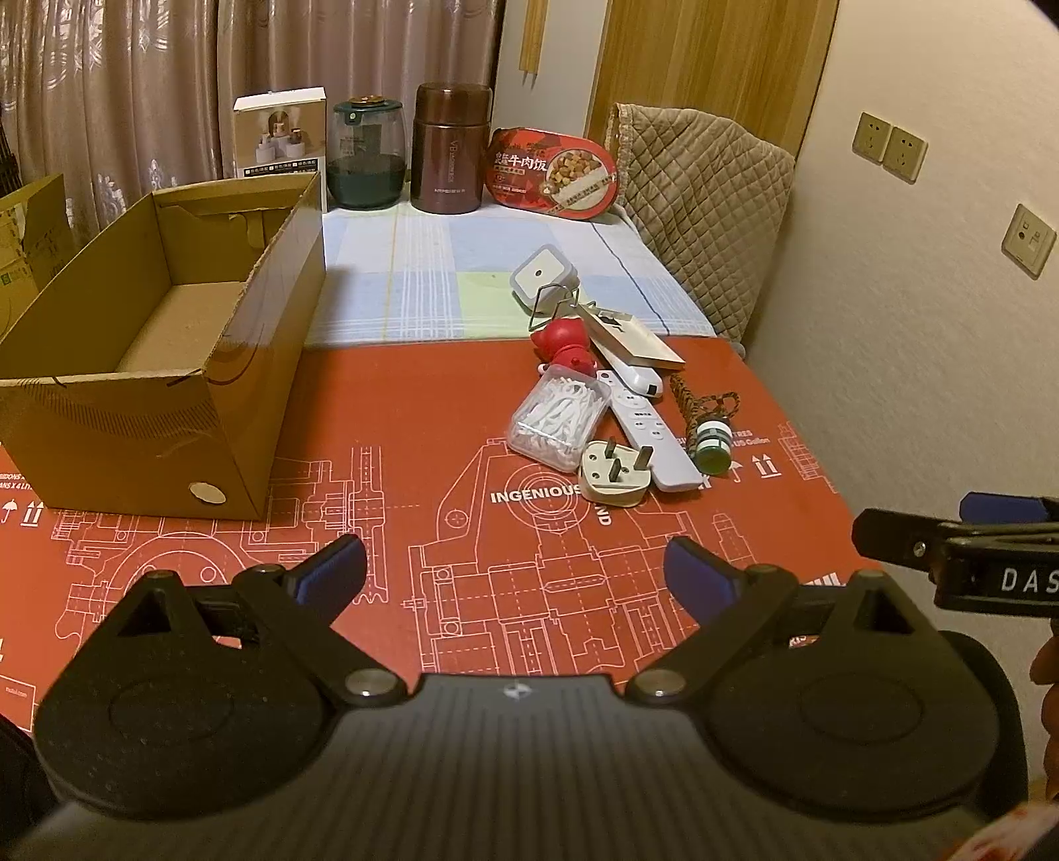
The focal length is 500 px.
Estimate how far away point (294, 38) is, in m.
1.047
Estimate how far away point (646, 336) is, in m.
0.504
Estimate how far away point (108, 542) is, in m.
0.255
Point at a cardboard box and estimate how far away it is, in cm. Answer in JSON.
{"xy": [174, 354], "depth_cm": 39.9}
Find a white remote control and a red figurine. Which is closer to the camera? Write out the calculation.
White remote control: at (674, 473), depth ≈ 34.6 cm
Red figurine: at (564, 342), depth ≈ 43.0 cm
Compare the depths: 34.6 < 43.0
Closer: white remote control
